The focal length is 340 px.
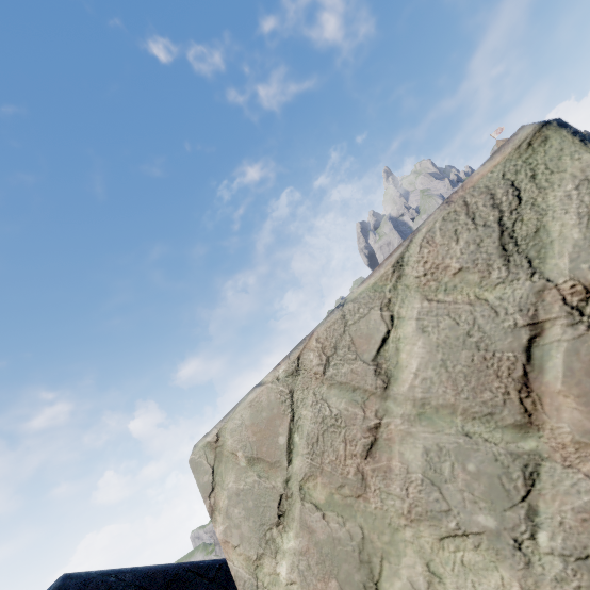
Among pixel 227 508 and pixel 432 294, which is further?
pixel 227 508

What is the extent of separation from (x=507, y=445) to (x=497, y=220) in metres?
0.42

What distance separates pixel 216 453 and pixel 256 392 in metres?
0.24

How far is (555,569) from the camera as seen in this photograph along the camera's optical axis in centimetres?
56

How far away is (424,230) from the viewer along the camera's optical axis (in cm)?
75

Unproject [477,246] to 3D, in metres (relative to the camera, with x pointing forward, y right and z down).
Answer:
(0.67, 0.36, -0.10)

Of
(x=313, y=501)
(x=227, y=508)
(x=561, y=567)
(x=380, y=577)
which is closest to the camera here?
(x=561, y=567)

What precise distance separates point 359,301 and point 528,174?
0.42m

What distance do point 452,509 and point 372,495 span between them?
17 centimetres

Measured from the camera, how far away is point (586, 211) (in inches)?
22.6

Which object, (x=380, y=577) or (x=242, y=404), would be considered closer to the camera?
(x=380, y=577)

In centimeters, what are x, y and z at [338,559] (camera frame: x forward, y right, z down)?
(79, 10, 62)

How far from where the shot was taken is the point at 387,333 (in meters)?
0.77

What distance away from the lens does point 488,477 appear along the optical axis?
2.06ft

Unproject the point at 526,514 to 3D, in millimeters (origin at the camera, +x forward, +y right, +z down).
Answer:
(588, 408, 387)

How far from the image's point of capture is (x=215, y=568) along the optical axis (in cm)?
205

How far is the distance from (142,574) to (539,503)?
6.78 feet

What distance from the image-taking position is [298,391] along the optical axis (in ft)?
2.94

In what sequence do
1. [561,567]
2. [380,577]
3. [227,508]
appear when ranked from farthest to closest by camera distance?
1. [227,508]
2. [380,577]
3. [561,567]

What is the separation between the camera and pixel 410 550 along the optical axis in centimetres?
70

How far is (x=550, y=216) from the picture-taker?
0.60 meters

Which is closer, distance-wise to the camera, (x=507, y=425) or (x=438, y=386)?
(x=507, y=425)

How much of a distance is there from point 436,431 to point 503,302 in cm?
29
